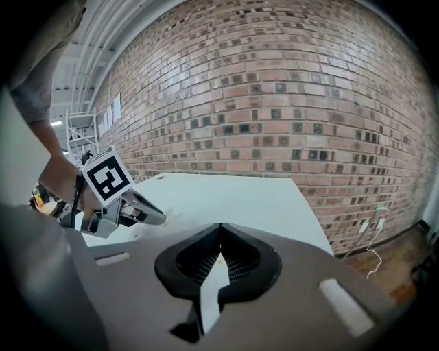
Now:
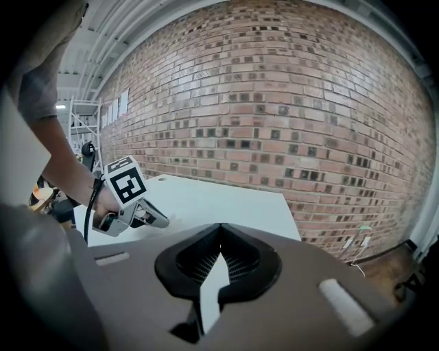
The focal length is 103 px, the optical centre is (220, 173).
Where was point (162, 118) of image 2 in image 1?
[156, 115]
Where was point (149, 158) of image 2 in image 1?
[148, 158]
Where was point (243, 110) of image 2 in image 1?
[237, 93]
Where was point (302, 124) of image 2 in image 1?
[303, 100]
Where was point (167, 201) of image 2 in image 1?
[165, 198]
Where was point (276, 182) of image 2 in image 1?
[283, 166]
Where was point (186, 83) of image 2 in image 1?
[175, 76]
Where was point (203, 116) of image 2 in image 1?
[196, 105]
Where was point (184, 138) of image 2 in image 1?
[179, 132]
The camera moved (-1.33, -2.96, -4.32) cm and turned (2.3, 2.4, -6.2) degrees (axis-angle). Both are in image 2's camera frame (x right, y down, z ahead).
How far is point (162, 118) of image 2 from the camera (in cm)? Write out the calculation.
In image 1: (156, 115)
Lens distortion: too large to triangulate
Depth ≈ 63.0 cm
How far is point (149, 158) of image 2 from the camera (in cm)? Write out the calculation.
In image 1: (148, 158)
Lens distortion: too large to triangulate
Depth ≈ 76.6 cm
